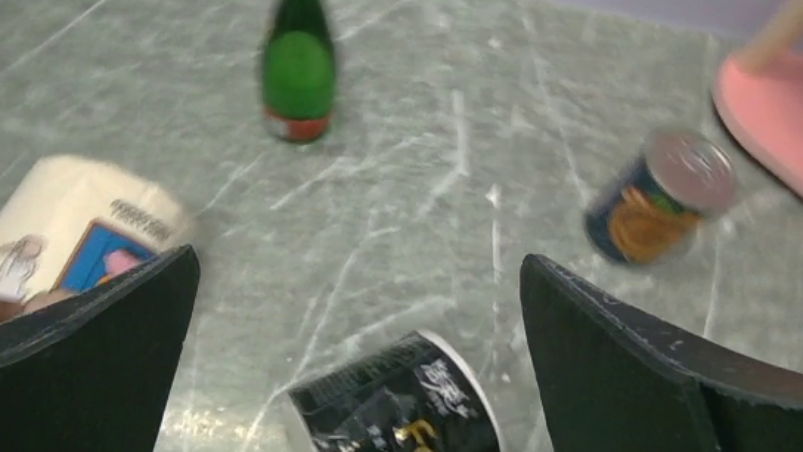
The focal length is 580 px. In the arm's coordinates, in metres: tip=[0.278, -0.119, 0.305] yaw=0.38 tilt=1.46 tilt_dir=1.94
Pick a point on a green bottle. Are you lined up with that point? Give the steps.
Green bottle: at (297, 64)
Spot straight below the gripper: (308, 425)
Gap right in the picture ≈ -0.031 m
Gap up in the picture ≈ 0.258 m
Picture right, in the arm's axes = (cos(yaw), sin(yaw)) = (cos(0.38), sin(0.38)) = (0.929, 0.371)
Picture up, in the arm's axes = (-sin(yaw), cos(yaw)) = (-0.371, 0.929)
Move = gap right * picture right + gap up * picture up = -0.031 * (0.929, 0.371) + 0.258 * (-0.371, 0.929) = (-0.125, 0.228) m
Target = tip + move = (0.278, -0.119) + (-0.125, 0.228) = (0.153, 0.109) m
Length of the move = sqrt((-0.125)^2 + 0.228^2) = 0.260 m
Lined up (within 0.02 m)? 0.260 >= 0.02, so no
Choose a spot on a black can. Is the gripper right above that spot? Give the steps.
Black can: at (391, 433)
Spot straight below the gripper: (308, 425)
Gap right in the picture ≈ 0.045 m
Gap up in the picture ≈ -0.003 m
Picture right, in the arm's axes = (cos(yaw), sin(yaw)) = (cos(0.38), sin(0.38)) = (0.929, 0.371)
Picture up, in the arm's axes = (-sin(yaw), cos(yaw)) = (-0.371, 0.929)
Move = gap right * picture right + gap up * picture up = 0.045 * (0.929, 0.371) + (-0.003) * (-0.371, 0.929) = (0.043, 0.014) m
Target = tip + move = (0.278, -0.119) + (0.043, 0.014) = (0.321, -0.105) m
Length of the move = sqrt(0.043^2 + 0.014^2) = 0.045 m
Lined up (within 0.02 m)? 0.045 >= 0.02, so no
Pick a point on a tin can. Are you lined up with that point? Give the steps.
Tin can: at (678, 185)
Spot straight below the gripper: (308, 425)
Gap right in the picture ≈ 0.257 m
Gap up in the picture ≈ 0.176 m
Picture right, in the arm's axes = (cos(yaw), sin(yaw)) = (cos(0.38), sin(0.38)) = (0.929, 0.371)
Picture up, in the arm's axes = (-sin(yaw), cos(yaw)) = (-0.371, 0.929)
Move = gap right * picture right + gap up * picture up = 0.257 * (0.929, 0.371) + 0.176 * (-0.371, 0.929) = (0.173, 0.259) m
Target = tip + move = (0.278, -0.119) + (0.173, 0.259) = (0.451, 0.140) m
Length of the move = sqrt(0.173^2 + 0.259^2) = 0.311 m
Lined up (within 0.02 m)? 0.311 >= 0.02, so no
